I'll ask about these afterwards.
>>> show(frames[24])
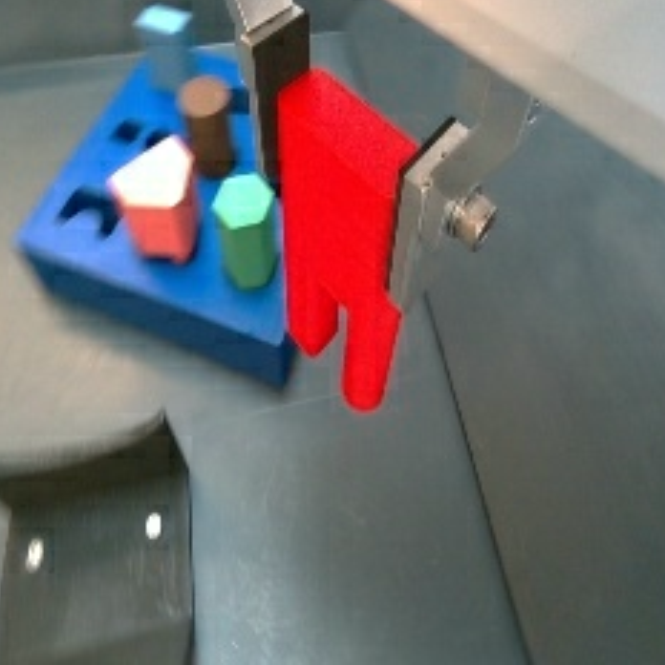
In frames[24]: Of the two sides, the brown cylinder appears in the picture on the left.
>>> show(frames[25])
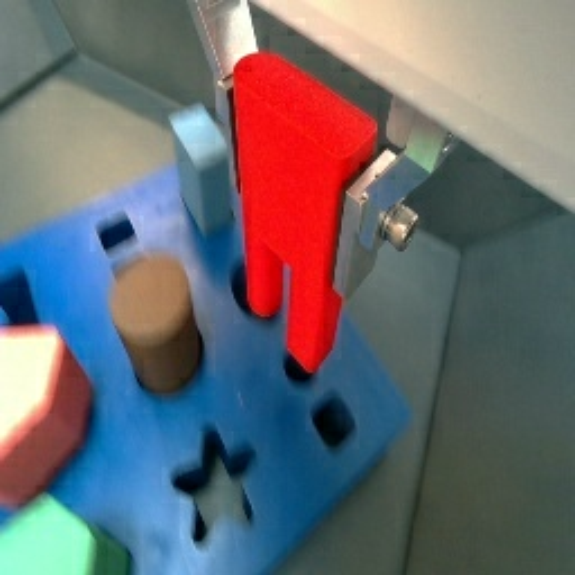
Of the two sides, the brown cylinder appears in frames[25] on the left.
